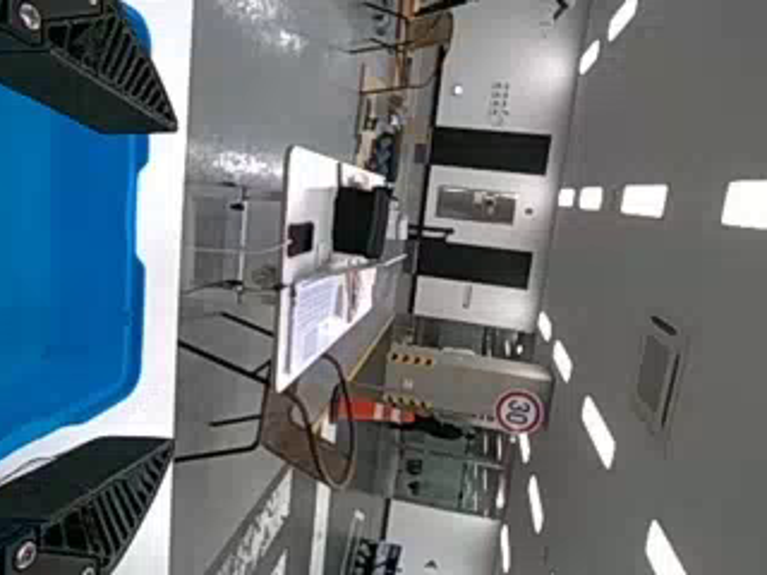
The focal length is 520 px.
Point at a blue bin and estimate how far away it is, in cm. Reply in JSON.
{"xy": [37, 264], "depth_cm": 43.4}
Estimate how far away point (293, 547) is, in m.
4.36
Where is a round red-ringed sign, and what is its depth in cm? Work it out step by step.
Position in the image: (521, 406)
Edges: (497, 412), (542, 412)
Span in pixels = 542 - 497 = 45 px
Physical span ≈ 42.3 cm
Distance from the camera = focal length · physical span / span in pixels = 520 · 42.3 / 45 = 488.8 cm
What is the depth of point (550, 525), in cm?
680.2
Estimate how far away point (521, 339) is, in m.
10.23
